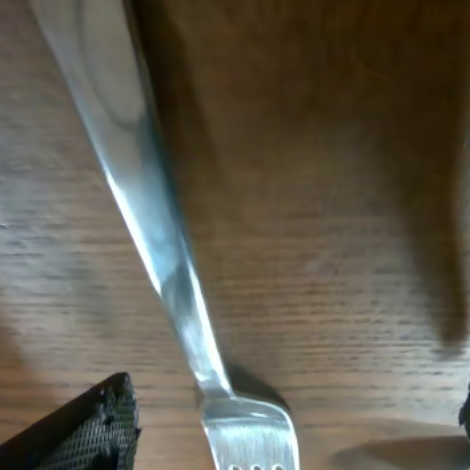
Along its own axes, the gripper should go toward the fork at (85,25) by 3.1cm to the left and 7.3cm up.
